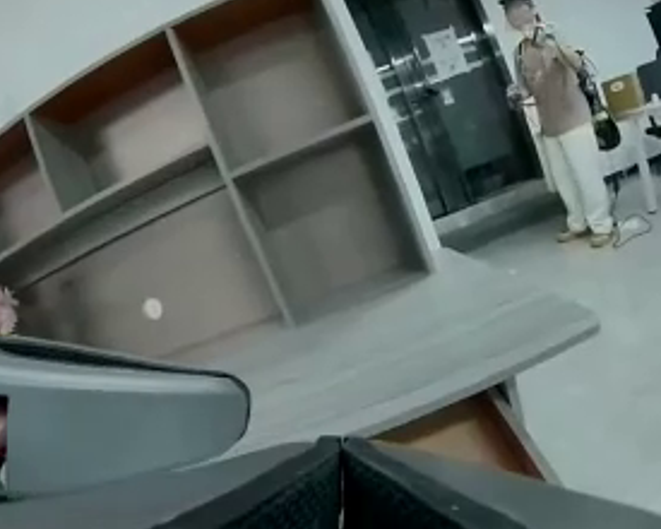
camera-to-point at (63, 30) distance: 62 cm.
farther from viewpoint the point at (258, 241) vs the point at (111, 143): The point at (111, 143).
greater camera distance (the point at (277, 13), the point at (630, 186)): The point at (630, 186).
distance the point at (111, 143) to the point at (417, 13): 349 cm.
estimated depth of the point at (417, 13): 305 cm.
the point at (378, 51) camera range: 315 cm.
